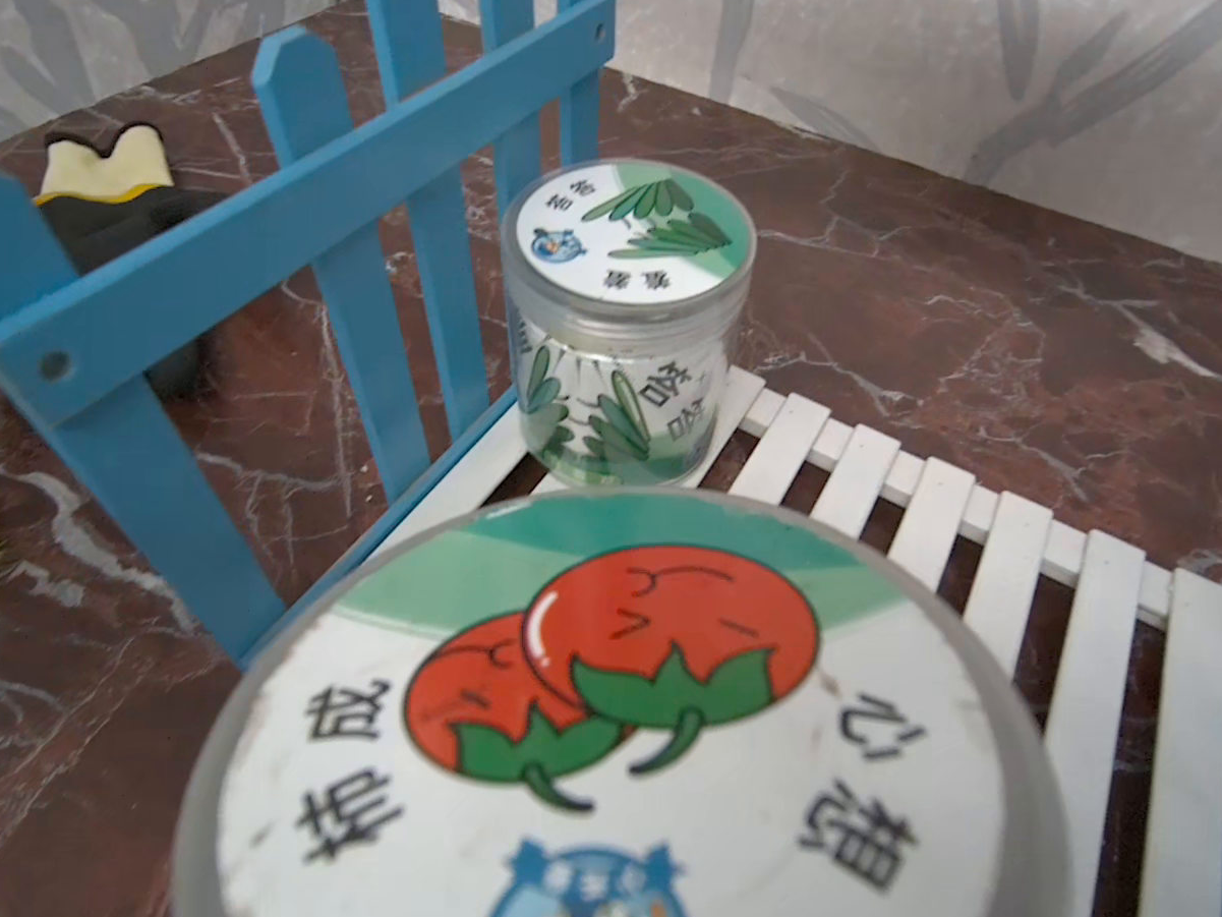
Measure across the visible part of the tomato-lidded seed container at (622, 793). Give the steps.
Actual span: about 8.2 cm
Edges: (191, 780), (1051, 780)
Apparent span = 1051 - 191 = 860 px
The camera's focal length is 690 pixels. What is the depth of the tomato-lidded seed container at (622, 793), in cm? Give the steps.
Distance from the camera = focal length * actual span / apparent span = 690 * 8.2 / 860 = 6.6 cm
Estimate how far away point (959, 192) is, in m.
0.452
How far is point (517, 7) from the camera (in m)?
0.207
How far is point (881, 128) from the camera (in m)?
0.505
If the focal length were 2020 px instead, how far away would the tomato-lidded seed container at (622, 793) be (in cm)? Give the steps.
Distance from the camera = focal length * actual span / apparent span = 2020 * 8.2 / 860 = 19.3 cm
